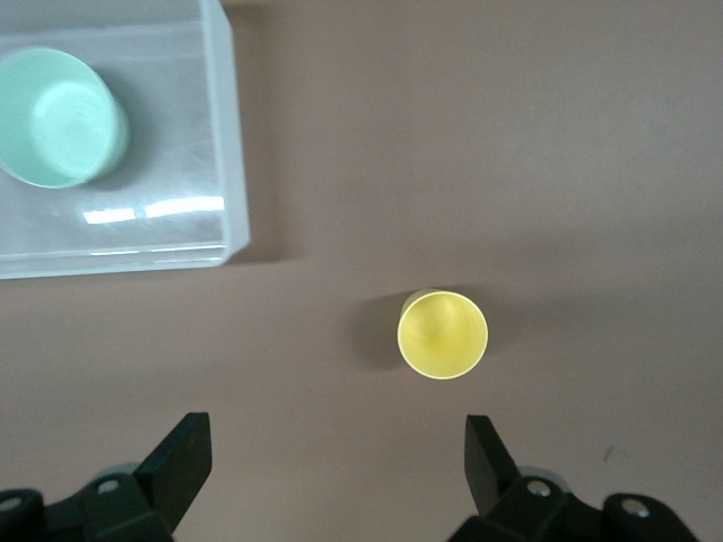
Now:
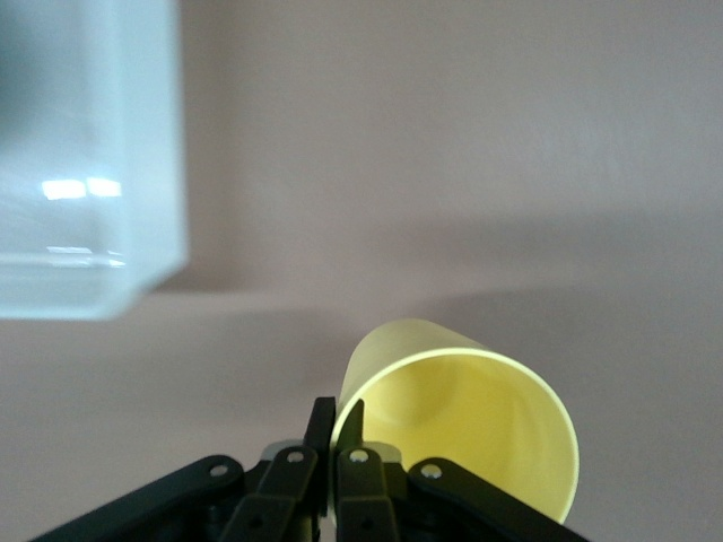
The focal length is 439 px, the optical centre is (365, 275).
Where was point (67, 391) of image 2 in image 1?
[183, 335]
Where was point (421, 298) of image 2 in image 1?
[411, 255]
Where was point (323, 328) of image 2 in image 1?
[347, 280]
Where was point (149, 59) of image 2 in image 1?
[224, 116]
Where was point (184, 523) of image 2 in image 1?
on the gripper
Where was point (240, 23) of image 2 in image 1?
[278, 87]
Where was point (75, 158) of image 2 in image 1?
[181, 183]
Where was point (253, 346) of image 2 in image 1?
[302, 296]
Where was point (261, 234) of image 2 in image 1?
[302, 221]
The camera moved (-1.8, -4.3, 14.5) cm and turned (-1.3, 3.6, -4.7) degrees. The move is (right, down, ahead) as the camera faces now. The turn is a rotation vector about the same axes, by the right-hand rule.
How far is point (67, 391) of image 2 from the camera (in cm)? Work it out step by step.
Same point in image 1: (183, 335)
Lens distortion: small
Corrected for the turn = (183, 335) rotated by (1.3, -3.6, 4.7) degrees = (146, 310)
Shift in y = 310 − 391 = -81 px
Pixels from centre = 310 − 275 = 35 px
Depth = (focal length × move down − pixels from centre × move ahead) / shift = (439 × (-4.3) − 35 × 14.5) / (-81) = (-1887.7 − 507.5) / (-81) = -2395.2 / (-81) = 29.6 cm
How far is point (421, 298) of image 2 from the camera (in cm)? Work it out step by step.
Same point in image 1: (411, 255)
Lens distortion: small
Corrected for the turn = (411, 255) rotated by (1.3, -3.6, 4.7) degrees = (385, 248)
Shift in y = 248 − 298 = -50 px
Pixels from centre = 248 − 275 = -27 px
Depth = (focal length × move down − pixels from centre × move ahead) / shift = (439 × (-4.3) − (-27) × 14.5) / (-50) = (-1887.7 − (-391.5)) / (-50) = -1496.2 / (-50) = 29.9 cm
